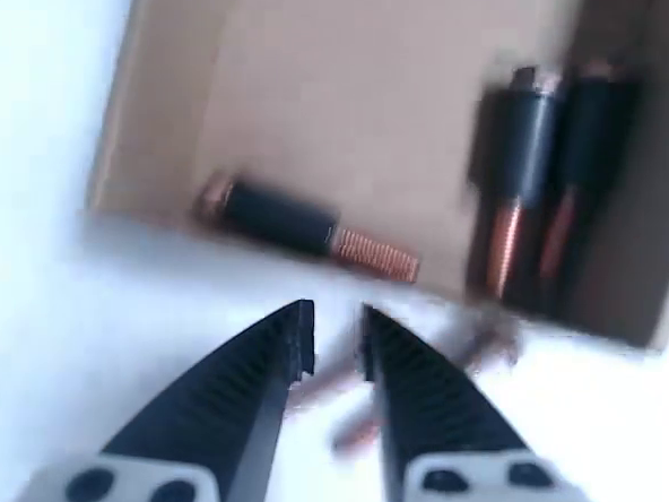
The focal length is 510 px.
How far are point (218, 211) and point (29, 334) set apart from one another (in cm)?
9.5

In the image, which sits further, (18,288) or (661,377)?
(18,288)

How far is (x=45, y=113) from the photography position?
19.7cm

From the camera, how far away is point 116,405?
194 mm

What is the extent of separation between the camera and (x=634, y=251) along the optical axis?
0.135 m

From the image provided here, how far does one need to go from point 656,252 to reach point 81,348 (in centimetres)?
19.2

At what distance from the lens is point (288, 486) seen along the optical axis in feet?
0.614

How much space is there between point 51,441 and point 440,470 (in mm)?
177

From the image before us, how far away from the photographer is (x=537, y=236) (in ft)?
0.564

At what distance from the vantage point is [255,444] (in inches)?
3.60

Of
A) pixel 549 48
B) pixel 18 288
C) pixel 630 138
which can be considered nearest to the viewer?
pixel 630 138

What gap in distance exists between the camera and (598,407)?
6.88 inches

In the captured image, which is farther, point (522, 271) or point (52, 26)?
point (52, 26)

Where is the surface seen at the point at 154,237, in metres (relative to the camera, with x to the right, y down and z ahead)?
(-0.067, -0.005, 0.192)

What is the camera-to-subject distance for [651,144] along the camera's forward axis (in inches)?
5.55

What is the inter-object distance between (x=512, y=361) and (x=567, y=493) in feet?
0.319

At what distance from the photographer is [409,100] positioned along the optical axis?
0.180 meters

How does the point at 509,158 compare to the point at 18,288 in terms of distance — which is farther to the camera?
the point at 18,288

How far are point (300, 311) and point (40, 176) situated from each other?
0.129m

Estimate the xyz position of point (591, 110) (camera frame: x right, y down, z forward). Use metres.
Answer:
(0.080, -0.044, 0.156)

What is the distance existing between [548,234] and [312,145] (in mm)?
87

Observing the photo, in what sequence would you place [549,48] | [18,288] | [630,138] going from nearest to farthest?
[630,138]
[549,48]
[18,288]

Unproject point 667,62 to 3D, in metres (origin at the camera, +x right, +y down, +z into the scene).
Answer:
(0.097, -0.055, 0.145)
